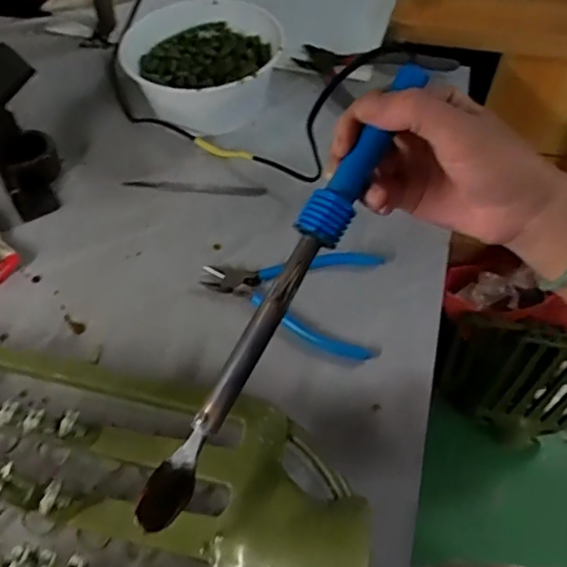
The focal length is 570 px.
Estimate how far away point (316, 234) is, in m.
0.302
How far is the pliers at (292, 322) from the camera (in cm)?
47.7
